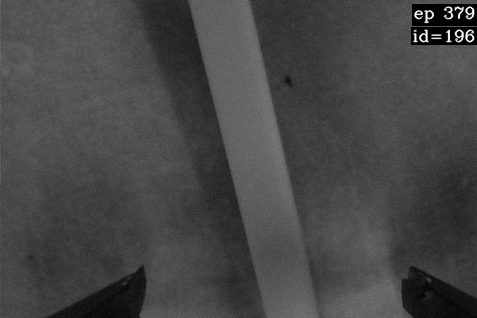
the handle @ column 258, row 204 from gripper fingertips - 27 mm
